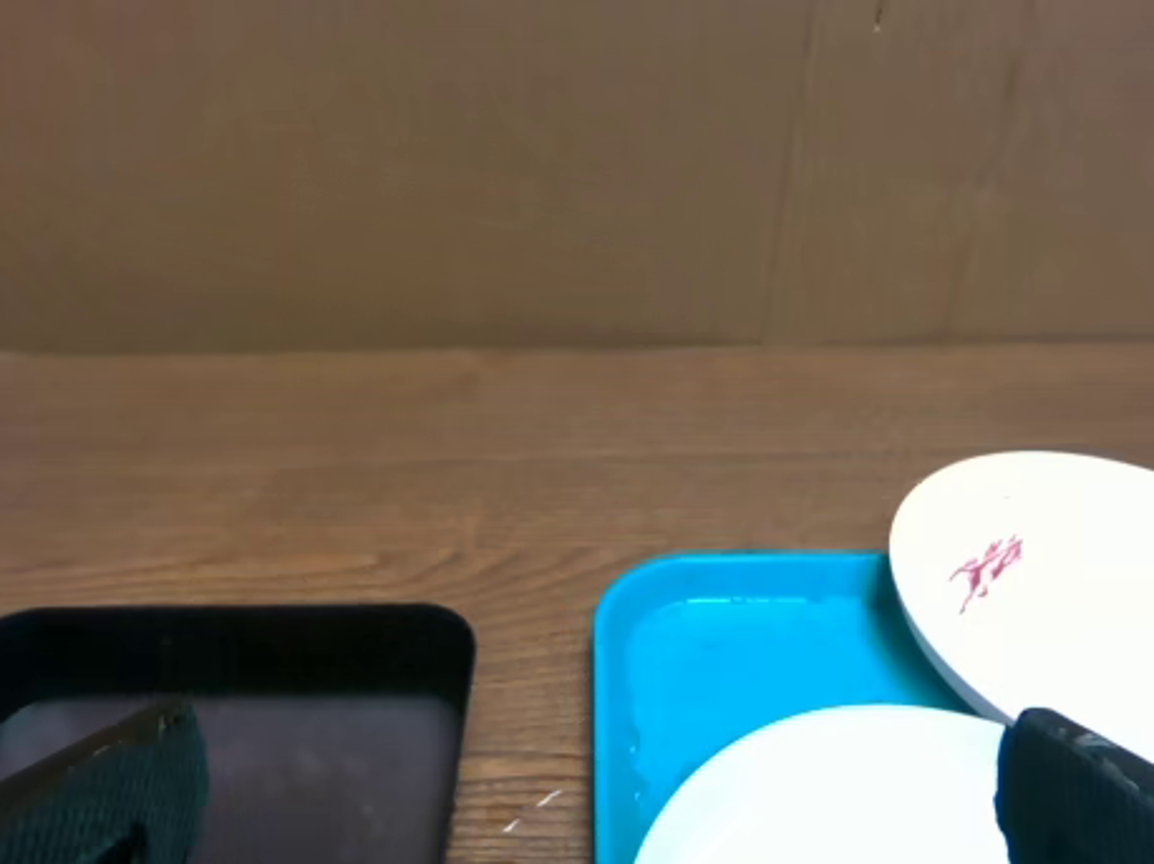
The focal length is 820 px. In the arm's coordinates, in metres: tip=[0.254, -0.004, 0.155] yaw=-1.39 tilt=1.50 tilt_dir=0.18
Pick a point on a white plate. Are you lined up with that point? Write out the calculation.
White plate: pixel (1117, 603)
Spot straight below the gripper: below the image
Error right in the image ~ 0.225 m
Error up in the image ~ 0.205 m
Image right, in the arm's axes = (cos(yaw), sin(yaw)) = (cos(-1.39), sin(-1.39)) = (0.180, -0.984)
Image up, in the arm's axes = (-sin(yaw), cos(yaw)) = (0.984, 0.180)
Move = error right * image right + error up * image up = 0.225 * (0.180, -0.984) + 0.205 * (0.984, 0.180) = (0.242, -0.185) m
Target = tip + move = (0.254, -0.004) + (0.242, -0.185) = (0.496, -0.189) m
Distance to move = sqrt(0.242**2 + (-0.185)**2) = 0.305 m
Lined up (within 0.02 m)? 0.305 >= 0.02, so no
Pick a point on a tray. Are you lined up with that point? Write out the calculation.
Tray: pixel (742, 641)
Spot straight below the gripper: below the image
Error right in the image ~ 0.061 m
Error up in the image ~ 0.191 m
Image right, in the arm's axes = (cos(yaw), sin(yaw)) = (cos(-1.39), sin(-1.39)) = (0.180, -0.984)
Image up, in the arm's axes = (-sin(yaw), cos(yaw)) = (0.984, 0.180)
Move = error right * image right + error up * image up = 0.061 * (0.180, -0.984) + 0.191 * (0.984, 0.180) = (0.199, -0.026) m
Target = tip + move = (0.254, -0.004) + (0.199, -0.026) = (0.453, -0.030) m
Distance to move = sqrt(0.199**2 + (-0.026)**2) = 0.201 m
Lined up (within 0.02 m)? 0.201 >= 0.02, so no
